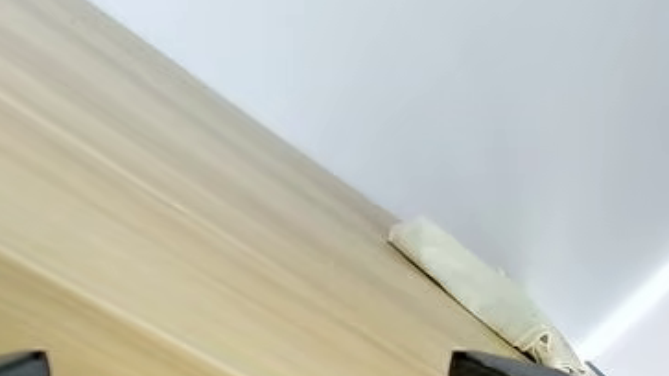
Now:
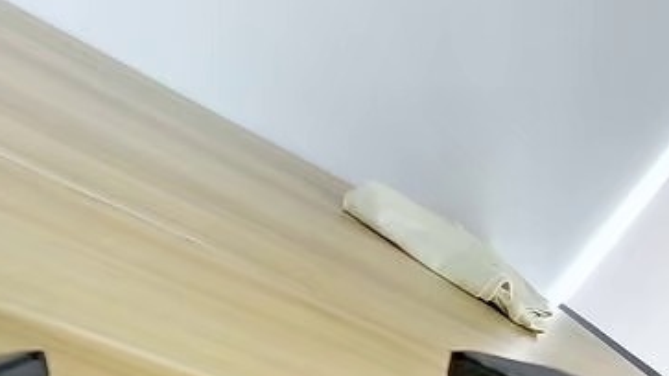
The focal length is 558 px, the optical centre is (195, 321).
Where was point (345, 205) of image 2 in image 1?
[391, 237]
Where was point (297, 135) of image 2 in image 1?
[353, 169]
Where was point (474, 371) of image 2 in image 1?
on the gripper
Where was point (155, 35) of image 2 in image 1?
[228, 54]
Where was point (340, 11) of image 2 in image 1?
[413, 53]
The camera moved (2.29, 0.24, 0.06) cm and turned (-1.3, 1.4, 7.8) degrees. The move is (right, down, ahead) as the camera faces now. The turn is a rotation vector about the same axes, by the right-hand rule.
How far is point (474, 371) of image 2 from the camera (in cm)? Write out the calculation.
In image 1: it moves with the camera, so can't triangulate
Depth by eye ≈ 9.1 cm
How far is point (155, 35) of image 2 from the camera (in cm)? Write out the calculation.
In image 1: (228, 54)
Lens distortion: small
With the camera's turn undone = (228, 54) rotated by (1.3, -1.4, -7.8) degrees = (177, 37)
Parallax in x = 177 - 155 = 22 px
Pixels from centre = 177 - 195 = -18 px
Depth = (focal length * move right - pixels from centre * move ahead) / parallax = (558 * 2.29 - (-18) * 0.06) / 22 = (1277.82 - (-1.08)) / 22 = 1278.9 / 22 = 58.1 cm
